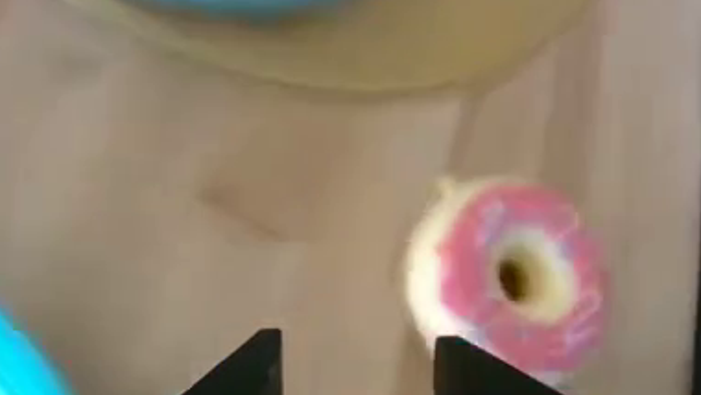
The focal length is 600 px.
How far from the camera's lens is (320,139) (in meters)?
0.252

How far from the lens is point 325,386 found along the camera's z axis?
0.716ft

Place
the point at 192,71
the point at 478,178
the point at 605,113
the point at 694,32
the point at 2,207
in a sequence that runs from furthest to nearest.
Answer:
1. the point at 694,32
2. the point at 605,113
3. the point at 478,178
4. the point at 192,71
5. the point at 2,207

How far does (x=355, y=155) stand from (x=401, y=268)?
5.1 centimetres

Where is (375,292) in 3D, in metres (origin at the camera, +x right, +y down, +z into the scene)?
(0.010, 0.038, 0.239)

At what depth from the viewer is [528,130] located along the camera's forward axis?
30.3cm

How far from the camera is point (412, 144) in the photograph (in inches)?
10.65

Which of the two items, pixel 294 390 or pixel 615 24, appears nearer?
pixel 294 390

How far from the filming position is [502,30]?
318 mm

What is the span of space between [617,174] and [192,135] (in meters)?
0.219

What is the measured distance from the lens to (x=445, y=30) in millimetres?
300

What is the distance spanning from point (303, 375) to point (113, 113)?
0.393ft

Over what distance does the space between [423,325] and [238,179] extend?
9.2 cm

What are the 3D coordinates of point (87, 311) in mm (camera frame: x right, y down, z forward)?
(-89, 38, 193)

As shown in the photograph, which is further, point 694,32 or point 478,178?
point 694,32

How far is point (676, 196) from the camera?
335 mm

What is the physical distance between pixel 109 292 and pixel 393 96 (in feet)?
0.486

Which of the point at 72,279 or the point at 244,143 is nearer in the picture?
the point at 72,279

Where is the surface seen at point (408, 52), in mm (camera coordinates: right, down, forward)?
(26, -66, 285)

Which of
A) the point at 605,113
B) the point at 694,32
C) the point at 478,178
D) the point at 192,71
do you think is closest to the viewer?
the point at 192,71

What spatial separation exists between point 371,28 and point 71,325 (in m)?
0.180

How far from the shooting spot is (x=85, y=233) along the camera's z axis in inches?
7.91

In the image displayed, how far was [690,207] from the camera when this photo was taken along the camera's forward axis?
33.7 centimetres
